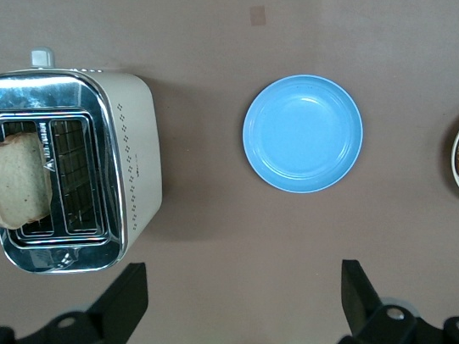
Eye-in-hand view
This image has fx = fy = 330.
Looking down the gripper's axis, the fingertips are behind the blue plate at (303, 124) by 15.7 in.
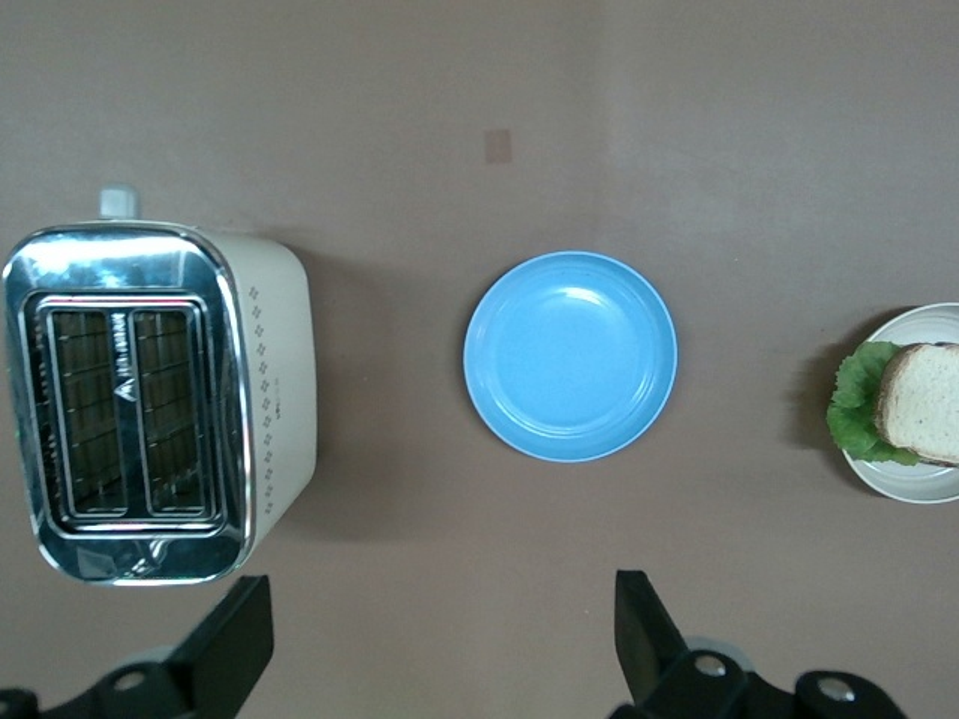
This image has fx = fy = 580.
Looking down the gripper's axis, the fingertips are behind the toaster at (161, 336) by 9.3 in.
